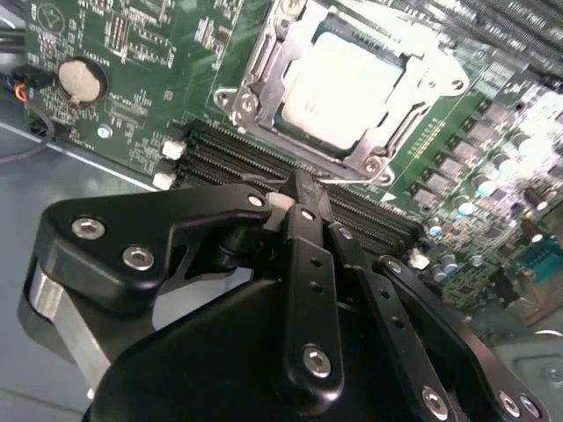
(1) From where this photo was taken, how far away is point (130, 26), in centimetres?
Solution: ~15.9 centimetres.
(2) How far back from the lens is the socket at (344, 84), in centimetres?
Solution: ~15.7 centimetres.
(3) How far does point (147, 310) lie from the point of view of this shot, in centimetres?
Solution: ~7.1 centimetres.
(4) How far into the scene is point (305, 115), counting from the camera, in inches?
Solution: ~6.6 inches.
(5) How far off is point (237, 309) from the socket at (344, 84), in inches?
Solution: ~4.7 inches.
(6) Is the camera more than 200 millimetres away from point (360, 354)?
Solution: No.
